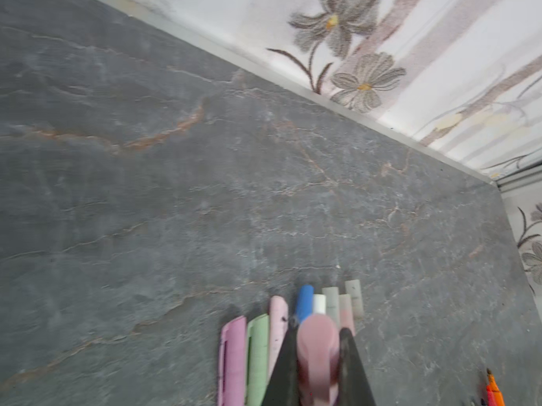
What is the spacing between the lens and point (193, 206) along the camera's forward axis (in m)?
0.227

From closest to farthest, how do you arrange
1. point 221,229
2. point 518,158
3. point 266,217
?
point 221,229 < point 266,217 < point 518,158

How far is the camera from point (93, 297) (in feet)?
0.607

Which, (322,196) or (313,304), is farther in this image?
(322,196)

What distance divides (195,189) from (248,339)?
11.7 centimetres

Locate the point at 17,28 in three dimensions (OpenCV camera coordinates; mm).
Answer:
(-167, -111, 209)

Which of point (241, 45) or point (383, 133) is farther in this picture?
point (383, 133)

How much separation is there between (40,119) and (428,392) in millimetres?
423

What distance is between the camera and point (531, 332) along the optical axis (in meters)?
0.451

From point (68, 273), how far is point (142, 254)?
37 mm

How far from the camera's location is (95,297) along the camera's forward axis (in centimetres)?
18.5

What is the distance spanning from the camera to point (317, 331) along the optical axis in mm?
79

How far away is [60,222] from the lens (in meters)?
0.188

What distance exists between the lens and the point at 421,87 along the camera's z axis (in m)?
0.363

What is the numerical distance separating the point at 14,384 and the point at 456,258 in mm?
491

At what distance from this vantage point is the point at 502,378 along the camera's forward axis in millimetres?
360

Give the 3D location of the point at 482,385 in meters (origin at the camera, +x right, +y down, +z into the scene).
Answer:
(0.300, 0.244, 0.335)

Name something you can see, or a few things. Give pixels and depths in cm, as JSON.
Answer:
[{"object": "pink cap", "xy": [317, 349], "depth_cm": 7.7}]
